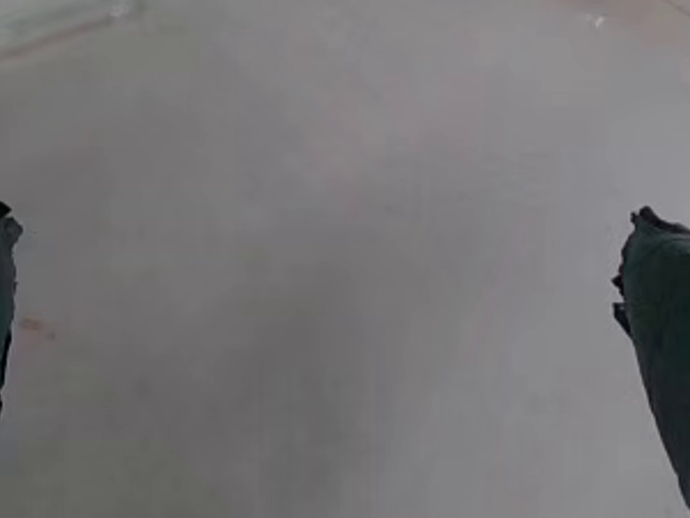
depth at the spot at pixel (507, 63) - 250 millimeters
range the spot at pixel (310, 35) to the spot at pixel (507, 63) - 54 millimeters
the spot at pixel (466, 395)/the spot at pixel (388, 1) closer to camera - The spot at pixel (466, 395)
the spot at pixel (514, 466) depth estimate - 172 millimeters
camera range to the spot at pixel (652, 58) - 266 millimeters
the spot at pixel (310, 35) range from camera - 241 millimeters
